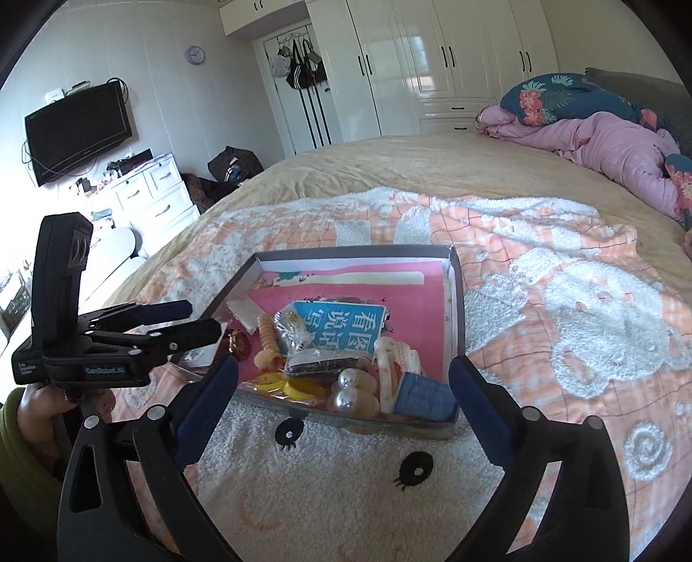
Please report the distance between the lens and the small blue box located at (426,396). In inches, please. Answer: Approx. 6.5 in.
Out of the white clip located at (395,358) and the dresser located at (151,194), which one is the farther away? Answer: The dresser.
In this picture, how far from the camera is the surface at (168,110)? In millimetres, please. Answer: Approx. 1424 mm.
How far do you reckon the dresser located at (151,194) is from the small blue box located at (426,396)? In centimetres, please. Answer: Approx. 170.4 cm.
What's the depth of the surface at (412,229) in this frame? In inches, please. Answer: Approx. 16.9 in.
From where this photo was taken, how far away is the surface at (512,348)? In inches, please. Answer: Approx. 8.3 in.
